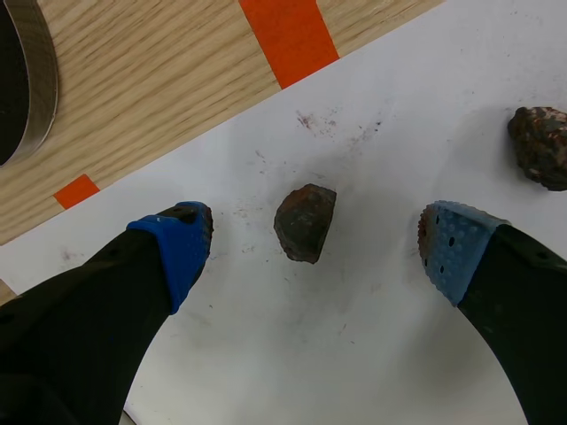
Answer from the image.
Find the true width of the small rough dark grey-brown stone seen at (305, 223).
1.8cm.
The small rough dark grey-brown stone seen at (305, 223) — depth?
11.3cm.
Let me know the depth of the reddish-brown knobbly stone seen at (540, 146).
9.3cm.
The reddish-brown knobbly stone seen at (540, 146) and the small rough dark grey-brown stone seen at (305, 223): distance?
6.9cm.
